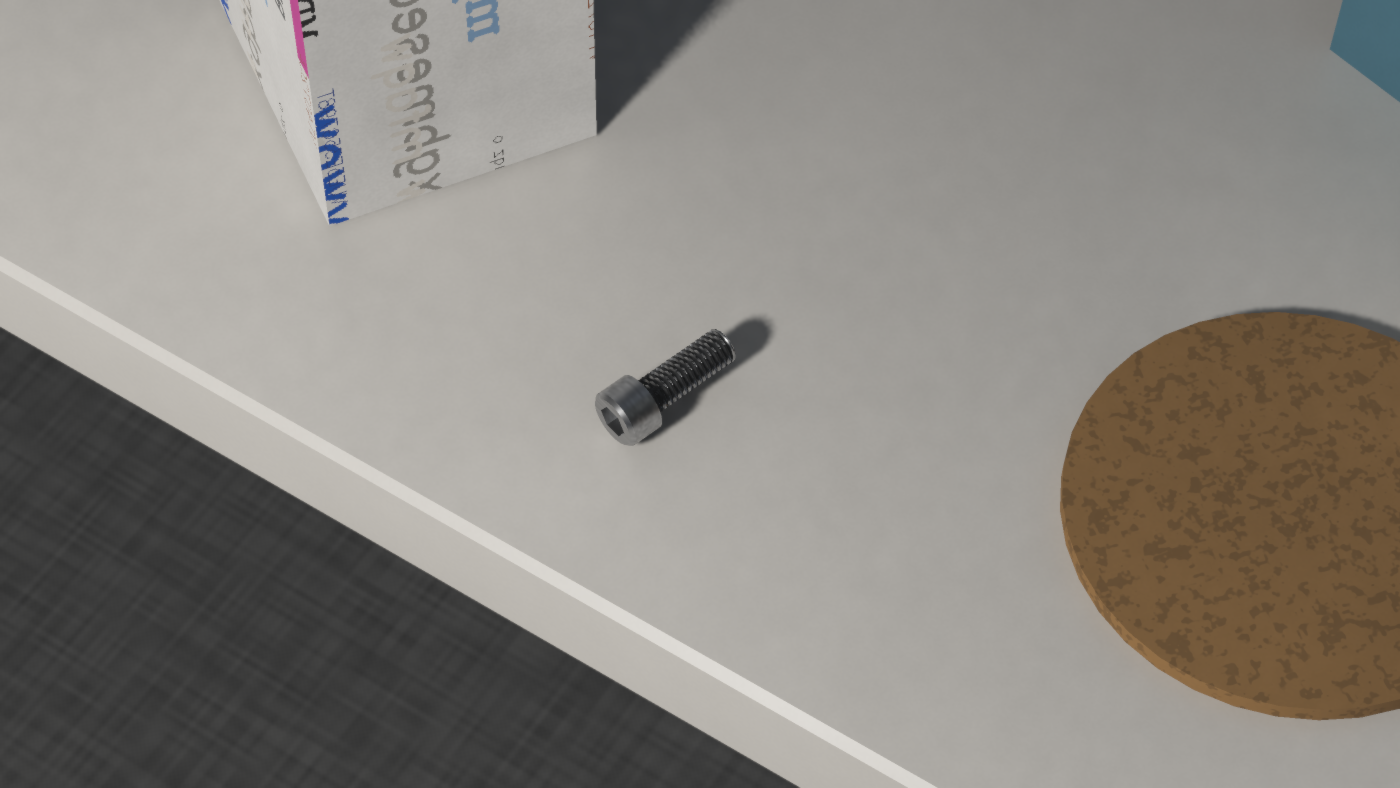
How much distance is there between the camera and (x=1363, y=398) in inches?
24.55

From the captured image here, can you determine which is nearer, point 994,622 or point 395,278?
point 994,622

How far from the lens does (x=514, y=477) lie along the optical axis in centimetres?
61.6

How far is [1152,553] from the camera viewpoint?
602mm

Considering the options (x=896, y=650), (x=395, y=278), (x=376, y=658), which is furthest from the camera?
(x=376, y=658)

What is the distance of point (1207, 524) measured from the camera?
606mm

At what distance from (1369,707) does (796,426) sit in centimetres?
12.3

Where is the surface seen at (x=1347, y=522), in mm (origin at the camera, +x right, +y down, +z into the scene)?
(125, 25, 607)

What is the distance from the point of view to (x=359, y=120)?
2.057 feet

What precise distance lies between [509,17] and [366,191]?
0.051 m

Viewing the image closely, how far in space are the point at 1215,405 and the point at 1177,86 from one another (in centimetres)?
8.6

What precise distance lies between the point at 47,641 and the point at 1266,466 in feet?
3.597

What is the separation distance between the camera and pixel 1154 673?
592 millimetres

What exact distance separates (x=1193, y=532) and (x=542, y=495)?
0.413 ft

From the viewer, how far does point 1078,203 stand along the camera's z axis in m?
0.656

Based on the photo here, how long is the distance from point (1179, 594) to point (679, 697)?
98mm

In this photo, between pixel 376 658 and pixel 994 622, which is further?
pixel 376 658

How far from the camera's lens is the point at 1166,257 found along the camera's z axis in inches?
25.52

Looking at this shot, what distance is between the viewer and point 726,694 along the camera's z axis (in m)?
0.595

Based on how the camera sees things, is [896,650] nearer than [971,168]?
Yes

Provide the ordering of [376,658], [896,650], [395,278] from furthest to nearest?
[376,658] > [395,278] > [896,650]

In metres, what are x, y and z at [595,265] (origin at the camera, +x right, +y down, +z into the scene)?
(-0.021, -0.026, 0.645)

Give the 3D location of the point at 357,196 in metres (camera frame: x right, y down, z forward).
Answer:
(-0.070, -0.041, 0.646)
